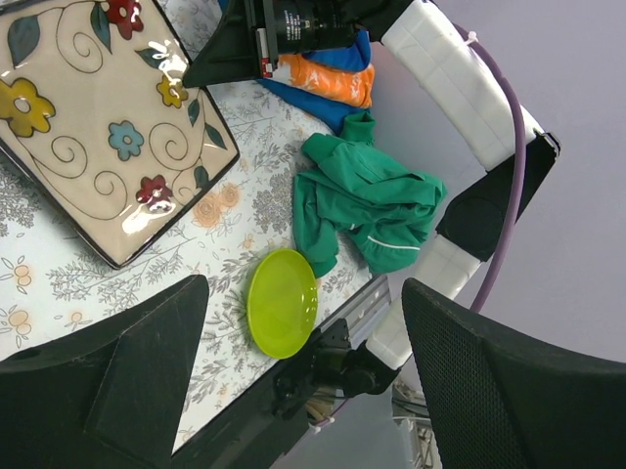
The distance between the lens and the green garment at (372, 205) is 23 inches.
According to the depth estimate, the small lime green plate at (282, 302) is 21 inches from the camera.
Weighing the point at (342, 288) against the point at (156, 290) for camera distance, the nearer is the point at (156, 290).
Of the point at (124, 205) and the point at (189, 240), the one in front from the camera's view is the point at (124, 205).
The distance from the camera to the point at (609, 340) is 25 inches.
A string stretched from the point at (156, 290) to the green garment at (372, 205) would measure 13 inches.
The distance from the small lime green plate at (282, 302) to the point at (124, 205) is 10 inches.
